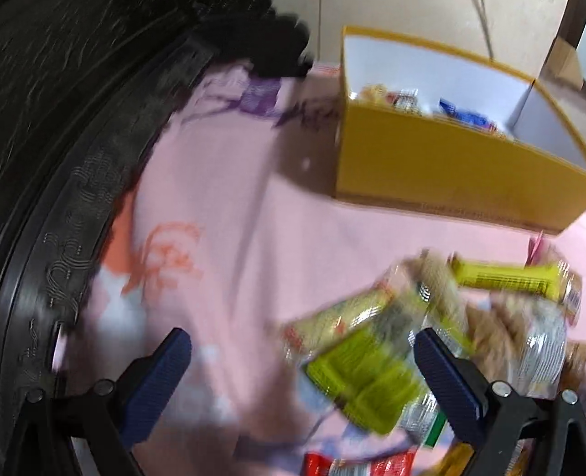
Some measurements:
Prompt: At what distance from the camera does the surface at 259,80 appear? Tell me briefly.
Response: 43.0cm, roughly.

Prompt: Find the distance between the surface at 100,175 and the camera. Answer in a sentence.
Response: It's 21.8cm away.

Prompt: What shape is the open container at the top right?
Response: It is rectangular, like a shallow box.

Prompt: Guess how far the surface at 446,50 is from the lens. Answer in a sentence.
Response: It's about 29.0cm away.

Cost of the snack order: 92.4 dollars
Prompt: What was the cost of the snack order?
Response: 92.4 dollars

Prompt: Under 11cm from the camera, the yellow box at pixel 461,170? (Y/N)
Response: N

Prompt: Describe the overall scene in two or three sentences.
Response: An open yellow box with a few small items inside stands on a pink patterned cloth. Several wrapped packets in green, yellow, red and clear plastic are scattered nearby, with dark gripper fingers reaching in at the bottom. An ornate black object fills the left side of the view.

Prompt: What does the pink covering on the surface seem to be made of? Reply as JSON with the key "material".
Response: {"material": "fabric"}

